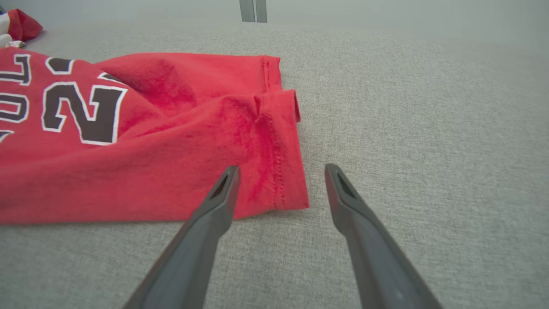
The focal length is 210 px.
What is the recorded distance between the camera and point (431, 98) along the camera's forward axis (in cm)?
19.3

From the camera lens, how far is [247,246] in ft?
0.394

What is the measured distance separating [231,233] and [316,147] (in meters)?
0.083

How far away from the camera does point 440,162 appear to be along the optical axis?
0.487ft

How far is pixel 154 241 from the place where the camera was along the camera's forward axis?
12.4cm

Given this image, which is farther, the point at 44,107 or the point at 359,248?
the point at 44,107

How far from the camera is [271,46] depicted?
0.846 ft

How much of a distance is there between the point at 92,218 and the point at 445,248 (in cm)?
21.0

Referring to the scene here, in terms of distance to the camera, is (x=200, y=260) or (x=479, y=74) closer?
(x=200, y=260)

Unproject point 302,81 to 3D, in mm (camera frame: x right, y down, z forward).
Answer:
(28, -71, 208)

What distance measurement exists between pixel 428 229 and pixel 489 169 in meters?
0.075

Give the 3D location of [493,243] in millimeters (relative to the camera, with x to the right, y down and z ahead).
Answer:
(127, 52, 116)

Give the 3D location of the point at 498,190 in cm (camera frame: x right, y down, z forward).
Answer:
(15.0, 2.5, 13.4)

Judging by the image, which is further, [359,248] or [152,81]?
[152,81]

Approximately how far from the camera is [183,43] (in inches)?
10.70

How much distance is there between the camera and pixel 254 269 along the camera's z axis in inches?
4.49

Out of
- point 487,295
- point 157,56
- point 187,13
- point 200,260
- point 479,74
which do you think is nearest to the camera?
point 200,260

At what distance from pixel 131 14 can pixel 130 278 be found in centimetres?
84.1

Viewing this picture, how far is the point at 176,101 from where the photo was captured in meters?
0.177

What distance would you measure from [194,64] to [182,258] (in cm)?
17.0

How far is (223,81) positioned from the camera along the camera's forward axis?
0.578 ft

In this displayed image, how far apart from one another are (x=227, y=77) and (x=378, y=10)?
555 mm

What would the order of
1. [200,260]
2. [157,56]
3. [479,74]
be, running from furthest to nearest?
[479,74], [157,56], [200,260]
